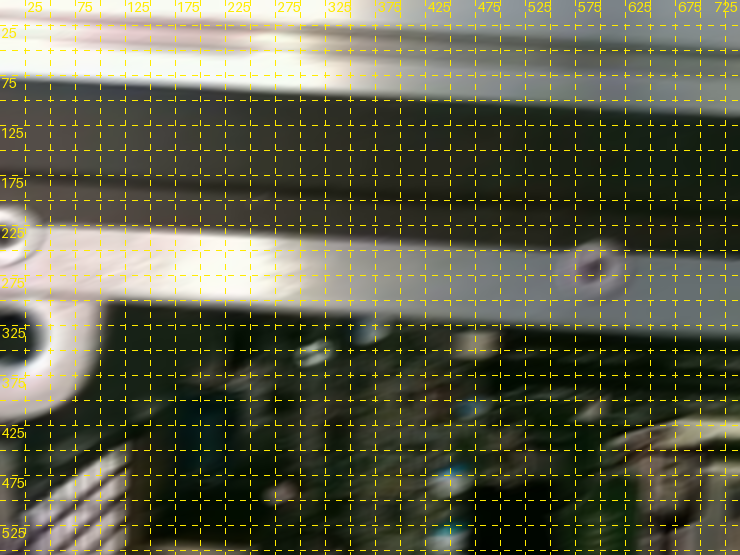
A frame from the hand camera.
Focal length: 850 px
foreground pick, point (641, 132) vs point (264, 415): point (641, 132)
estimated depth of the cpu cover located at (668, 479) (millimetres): 212
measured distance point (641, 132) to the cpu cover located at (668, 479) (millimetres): 167
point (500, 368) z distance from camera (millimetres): 216
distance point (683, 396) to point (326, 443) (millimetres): 93
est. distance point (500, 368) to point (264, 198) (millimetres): 153
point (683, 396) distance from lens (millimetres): 214
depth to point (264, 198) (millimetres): 72
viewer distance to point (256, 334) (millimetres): 226
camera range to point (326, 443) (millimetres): 227
